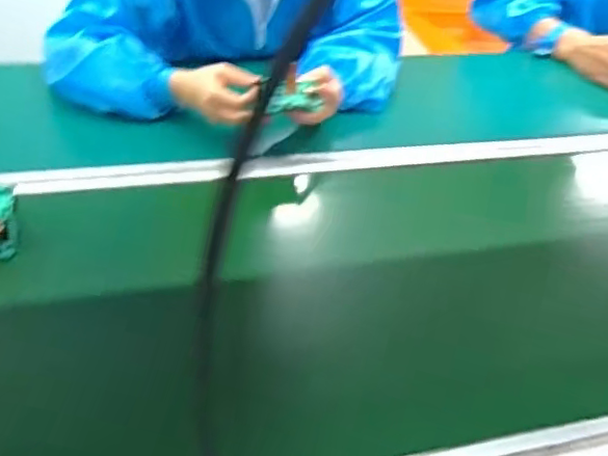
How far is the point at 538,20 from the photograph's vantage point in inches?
48.19

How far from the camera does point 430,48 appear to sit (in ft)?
7.679

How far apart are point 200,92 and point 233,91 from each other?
0.043 m

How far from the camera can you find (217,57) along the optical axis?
100.1 centimetres

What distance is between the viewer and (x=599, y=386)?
66.1cm

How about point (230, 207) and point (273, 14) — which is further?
point (273, 14)

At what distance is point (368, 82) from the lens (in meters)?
0.916

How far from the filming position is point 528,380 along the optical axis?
0.674m

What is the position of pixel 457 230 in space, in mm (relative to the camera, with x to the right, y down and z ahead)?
(340, 8, 1380)

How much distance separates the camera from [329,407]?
70.8 cm

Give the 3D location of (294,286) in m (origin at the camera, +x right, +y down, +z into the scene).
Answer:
(-0.023, 0.122, 1.231)

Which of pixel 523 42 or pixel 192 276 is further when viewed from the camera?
pixel 523 42

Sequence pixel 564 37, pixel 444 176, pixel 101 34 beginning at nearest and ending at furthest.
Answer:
pixel 101 34 → pixel 564 37 → pixel 444 176

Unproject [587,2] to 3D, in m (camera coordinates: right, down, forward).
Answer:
(0.549, -0.438, 1.257)

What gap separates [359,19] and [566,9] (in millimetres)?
525

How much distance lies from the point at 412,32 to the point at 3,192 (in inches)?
77.78

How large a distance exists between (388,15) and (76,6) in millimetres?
480

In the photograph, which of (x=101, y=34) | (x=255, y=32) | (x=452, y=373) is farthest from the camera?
(x=255, y=32)

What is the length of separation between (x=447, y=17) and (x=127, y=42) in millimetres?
1703

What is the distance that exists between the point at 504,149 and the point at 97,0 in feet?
1.984

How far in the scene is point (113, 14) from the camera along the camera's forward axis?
82.4 cm

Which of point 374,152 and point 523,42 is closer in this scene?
point 374,152

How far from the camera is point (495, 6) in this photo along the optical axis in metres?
1.249
